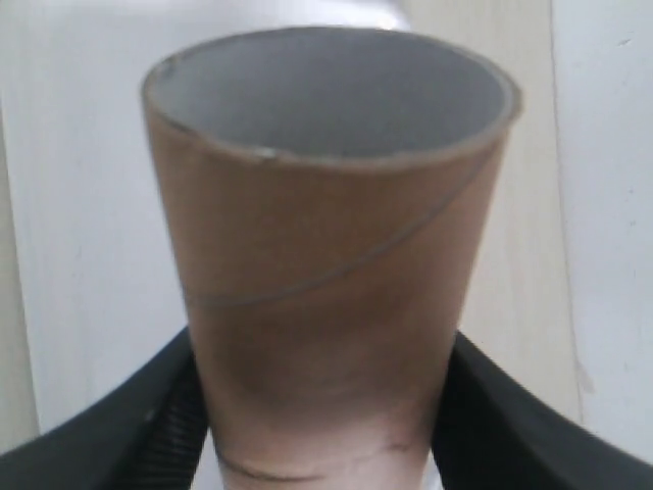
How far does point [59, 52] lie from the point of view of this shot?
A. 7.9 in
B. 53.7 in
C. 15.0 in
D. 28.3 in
A
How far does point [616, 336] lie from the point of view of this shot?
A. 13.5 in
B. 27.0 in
A
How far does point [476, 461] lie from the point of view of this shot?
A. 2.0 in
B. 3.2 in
B
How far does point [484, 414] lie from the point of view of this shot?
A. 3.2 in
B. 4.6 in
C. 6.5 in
A
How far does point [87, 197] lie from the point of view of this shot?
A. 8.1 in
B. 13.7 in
A
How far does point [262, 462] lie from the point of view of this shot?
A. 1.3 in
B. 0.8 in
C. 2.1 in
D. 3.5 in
D
